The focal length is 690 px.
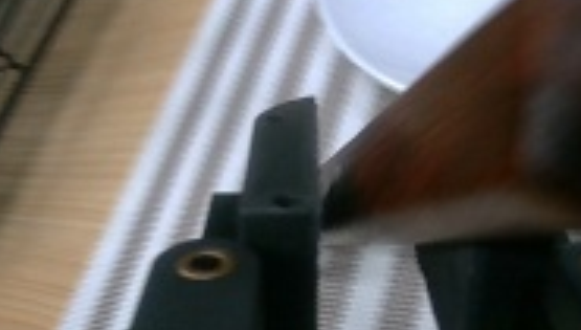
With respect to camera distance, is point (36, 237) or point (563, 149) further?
point (36, 237)

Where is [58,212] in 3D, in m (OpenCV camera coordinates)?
(-0.099, 0.020, 0.295)

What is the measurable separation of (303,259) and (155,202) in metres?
0.193

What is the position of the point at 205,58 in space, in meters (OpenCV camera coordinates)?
(-0.037, -0.047, 0.298)

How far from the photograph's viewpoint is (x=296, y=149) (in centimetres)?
9.2

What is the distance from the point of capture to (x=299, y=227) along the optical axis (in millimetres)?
77

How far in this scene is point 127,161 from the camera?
288mm

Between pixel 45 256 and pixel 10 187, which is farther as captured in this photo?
pixel 10 187

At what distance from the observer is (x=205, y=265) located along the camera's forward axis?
75 mm

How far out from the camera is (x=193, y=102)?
0.285 meters

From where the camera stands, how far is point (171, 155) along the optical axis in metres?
0.274

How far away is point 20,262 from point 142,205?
6.6 centimetres

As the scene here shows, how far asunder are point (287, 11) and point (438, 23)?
0.253 ft

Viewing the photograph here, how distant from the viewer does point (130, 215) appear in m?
0.269

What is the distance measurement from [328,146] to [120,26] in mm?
171

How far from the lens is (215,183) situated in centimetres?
25.2
